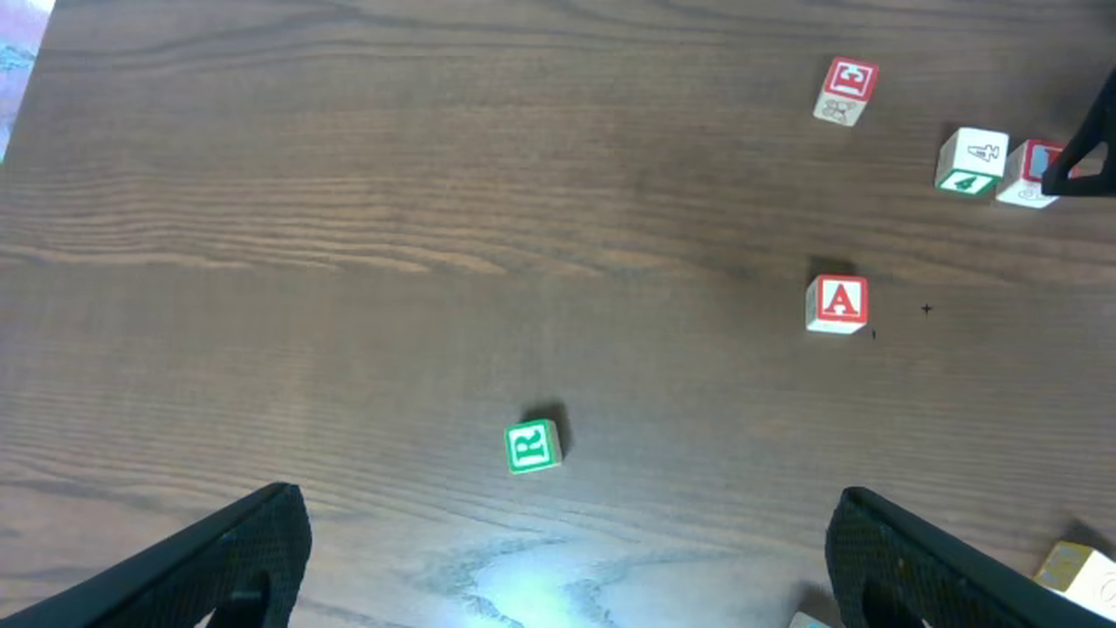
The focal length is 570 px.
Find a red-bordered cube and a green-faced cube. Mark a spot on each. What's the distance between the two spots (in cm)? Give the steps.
Red-bordered cube: pixel (839, 290), depth: about 35.3 cm
Green-faced cube: pixel (532, 445), depth: about 36.3 cm
Difference across the image: about 21.6 cm
Depth difference = 36.3 - 35.3 = 1.0 cm
Distance = sqrt(difference across the image^2 + depth difference^2) = sqrt(21.6^2 + 1.0^2) = 21.6 cm
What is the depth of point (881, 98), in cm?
40.9
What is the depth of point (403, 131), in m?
0.470
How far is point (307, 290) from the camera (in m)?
0.451
